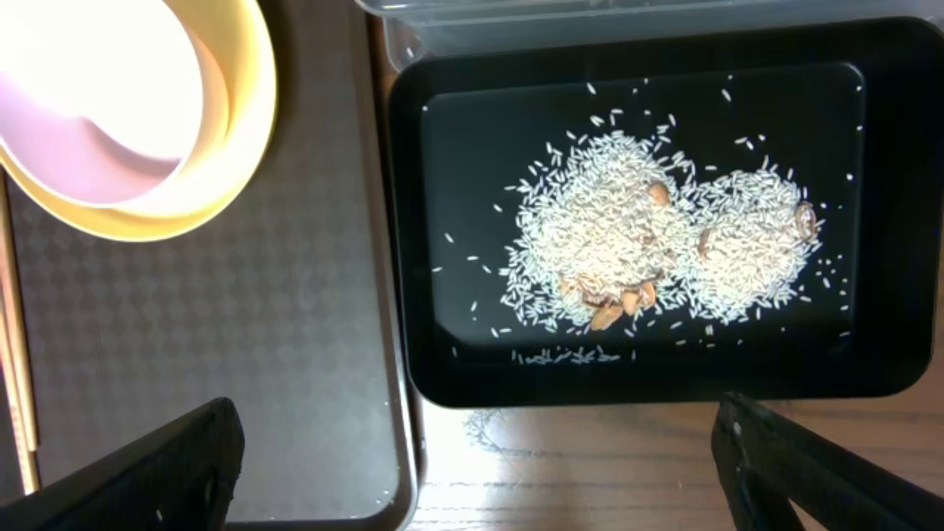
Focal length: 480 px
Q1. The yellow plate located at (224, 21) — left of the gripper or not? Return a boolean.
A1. True

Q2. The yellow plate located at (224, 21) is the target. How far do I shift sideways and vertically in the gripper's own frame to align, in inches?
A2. Left by 5.6 inches, up by 3.3 inches

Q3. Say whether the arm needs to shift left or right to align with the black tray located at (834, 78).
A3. Right

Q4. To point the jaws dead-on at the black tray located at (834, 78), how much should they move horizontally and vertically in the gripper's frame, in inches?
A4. Right by 7.9 inches, up by 2.2 inches

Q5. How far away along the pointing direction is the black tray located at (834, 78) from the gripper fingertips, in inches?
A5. 8.3 inches

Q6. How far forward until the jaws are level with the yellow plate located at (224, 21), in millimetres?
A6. 236 millimetres

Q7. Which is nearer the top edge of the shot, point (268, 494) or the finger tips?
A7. The finger tips

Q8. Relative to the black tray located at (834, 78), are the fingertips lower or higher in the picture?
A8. Lower

